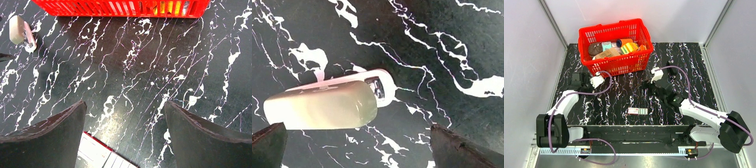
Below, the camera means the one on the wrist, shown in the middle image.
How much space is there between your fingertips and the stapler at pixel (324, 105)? 0.031 meters
